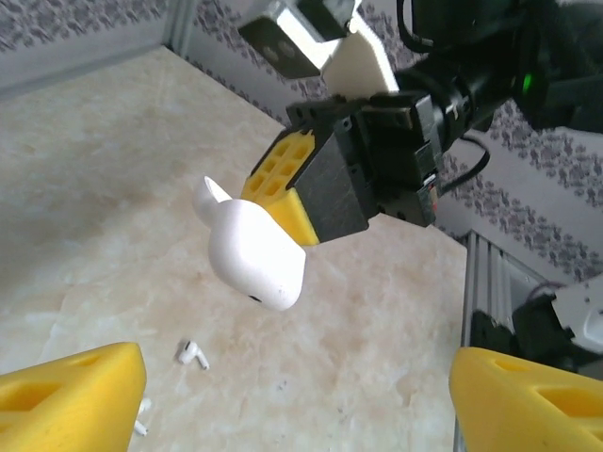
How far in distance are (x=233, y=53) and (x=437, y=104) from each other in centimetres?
63.7

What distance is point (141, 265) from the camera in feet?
1.35

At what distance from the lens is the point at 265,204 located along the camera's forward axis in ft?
0.60

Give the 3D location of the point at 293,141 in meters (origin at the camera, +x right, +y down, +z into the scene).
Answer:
(-0.001, -0.048, 0.203)

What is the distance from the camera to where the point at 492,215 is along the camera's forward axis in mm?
720

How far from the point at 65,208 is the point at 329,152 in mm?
362

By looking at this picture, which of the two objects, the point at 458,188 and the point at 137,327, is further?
the point at 458,188

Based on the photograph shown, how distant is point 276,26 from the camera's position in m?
0.17

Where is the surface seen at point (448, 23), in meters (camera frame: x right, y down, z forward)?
(0.082, -0.111, 0.198)

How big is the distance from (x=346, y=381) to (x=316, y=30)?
1.220 feet

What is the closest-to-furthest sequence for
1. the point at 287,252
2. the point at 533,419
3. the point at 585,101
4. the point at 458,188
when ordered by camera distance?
the point at 533,419 → the point at 287,252 → the point at 585,101 → the point at 458,188

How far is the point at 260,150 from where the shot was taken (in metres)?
0.63

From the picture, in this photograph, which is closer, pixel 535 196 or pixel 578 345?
pixel 578 345

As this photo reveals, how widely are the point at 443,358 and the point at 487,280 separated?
23.2 cm

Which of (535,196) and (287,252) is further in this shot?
(535,196)

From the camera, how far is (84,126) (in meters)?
0.50

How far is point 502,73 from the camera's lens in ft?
0.73

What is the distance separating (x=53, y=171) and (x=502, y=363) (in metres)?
0.50

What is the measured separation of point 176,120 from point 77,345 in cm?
37.9

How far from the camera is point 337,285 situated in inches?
20.21

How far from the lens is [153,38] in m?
0.71

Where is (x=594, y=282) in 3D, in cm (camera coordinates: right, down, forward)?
(33.1, 5.9, 40.4)

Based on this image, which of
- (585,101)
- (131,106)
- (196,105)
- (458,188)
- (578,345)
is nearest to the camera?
(585,101)
